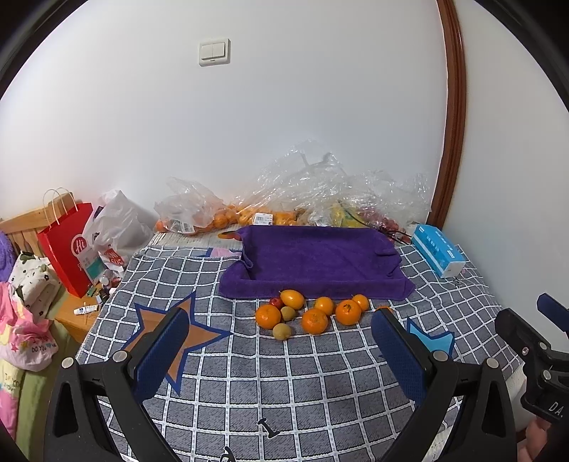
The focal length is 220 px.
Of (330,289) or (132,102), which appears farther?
(132,102)

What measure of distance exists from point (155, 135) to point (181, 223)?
30.5 cm

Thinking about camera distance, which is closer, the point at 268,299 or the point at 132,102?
the point at 268,299

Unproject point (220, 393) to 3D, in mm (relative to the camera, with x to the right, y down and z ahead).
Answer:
(-79, 193, 234)

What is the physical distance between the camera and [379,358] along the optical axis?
0.280 metres

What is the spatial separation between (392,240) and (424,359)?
56.0cm

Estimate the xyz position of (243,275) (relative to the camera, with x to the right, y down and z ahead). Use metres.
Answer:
(-0.067, 0.053, 0.395)

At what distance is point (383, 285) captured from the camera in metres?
0.384

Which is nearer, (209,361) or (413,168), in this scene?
(209,361)

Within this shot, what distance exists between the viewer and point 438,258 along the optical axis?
0.436 metres

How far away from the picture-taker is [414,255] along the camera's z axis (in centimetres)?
49.6

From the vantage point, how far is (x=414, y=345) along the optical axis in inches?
2.82

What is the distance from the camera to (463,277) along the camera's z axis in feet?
1.438

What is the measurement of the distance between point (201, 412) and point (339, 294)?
303 mm

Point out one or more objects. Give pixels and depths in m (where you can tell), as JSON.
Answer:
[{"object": "red paper bag", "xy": [65, 245]}, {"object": "purple towel-lined tray", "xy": [313, 259], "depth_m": 0.489}, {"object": "small red fruit", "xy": [275, 302], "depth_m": 0.367}]

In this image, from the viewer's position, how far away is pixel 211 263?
470 millimetres

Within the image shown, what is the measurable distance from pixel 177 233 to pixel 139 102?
444 millimetres

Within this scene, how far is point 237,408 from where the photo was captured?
8.59 inches
